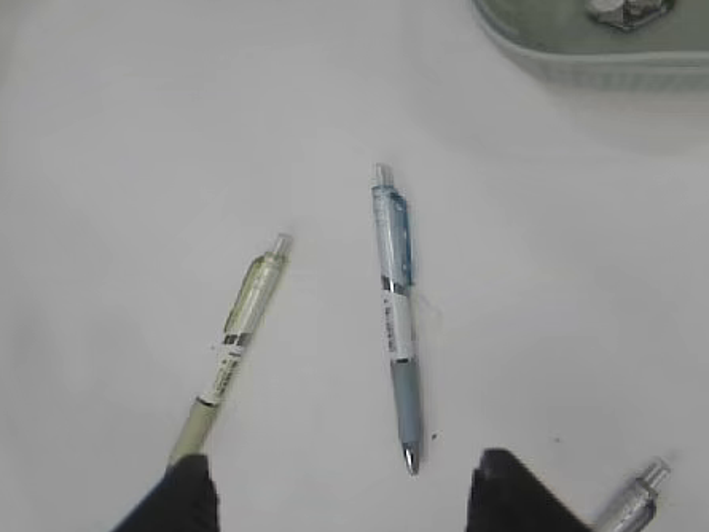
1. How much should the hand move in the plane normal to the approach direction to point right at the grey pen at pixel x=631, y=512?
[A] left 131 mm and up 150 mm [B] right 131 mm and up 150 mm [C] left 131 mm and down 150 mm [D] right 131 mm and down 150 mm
D
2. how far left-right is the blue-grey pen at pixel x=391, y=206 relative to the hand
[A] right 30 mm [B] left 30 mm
A
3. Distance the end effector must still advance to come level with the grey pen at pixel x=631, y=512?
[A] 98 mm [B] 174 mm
B
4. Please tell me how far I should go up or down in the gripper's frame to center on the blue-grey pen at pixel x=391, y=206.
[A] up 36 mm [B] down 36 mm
B
